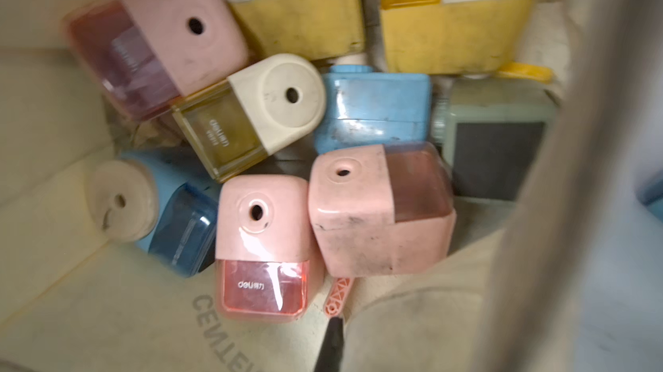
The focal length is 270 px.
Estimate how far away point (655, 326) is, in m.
0.15
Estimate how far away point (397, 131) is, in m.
0.14
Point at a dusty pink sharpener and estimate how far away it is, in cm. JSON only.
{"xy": [157, 41], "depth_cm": 12.9}
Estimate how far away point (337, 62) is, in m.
0.15
